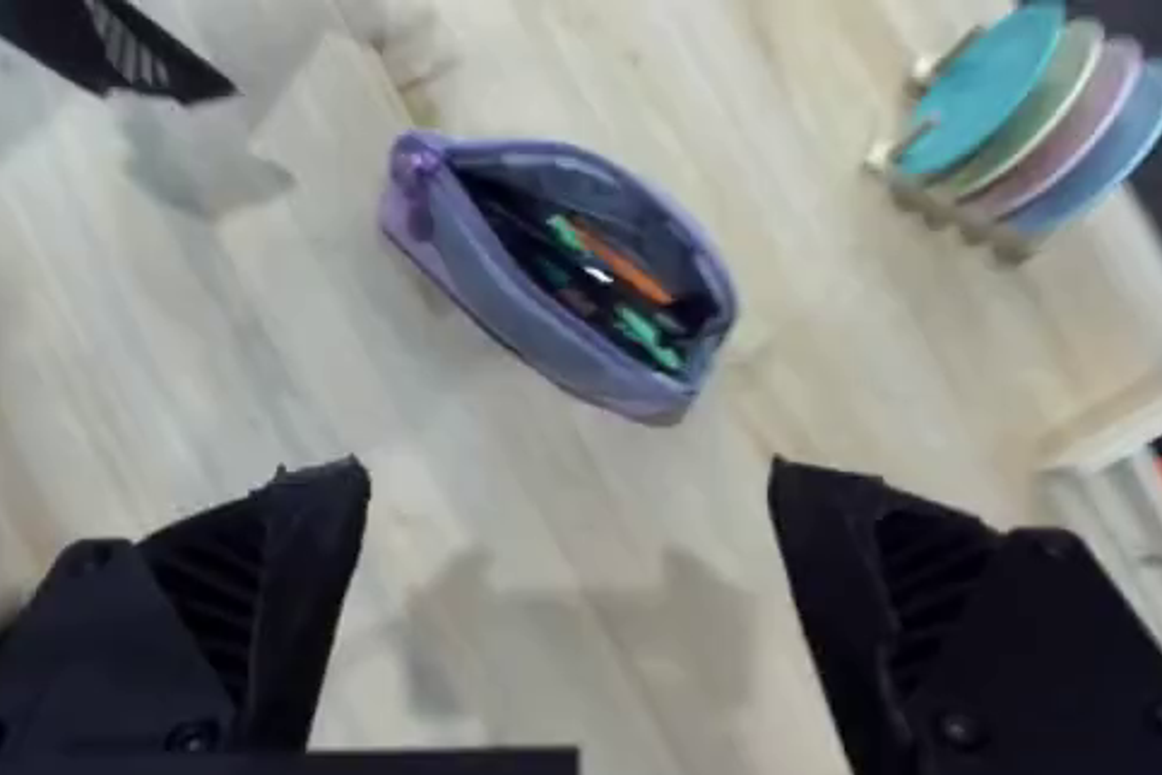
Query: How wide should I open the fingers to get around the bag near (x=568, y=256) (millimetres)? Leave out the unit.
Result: 111
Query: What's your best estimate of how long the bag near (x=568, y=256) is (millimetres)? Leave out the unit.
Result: 214
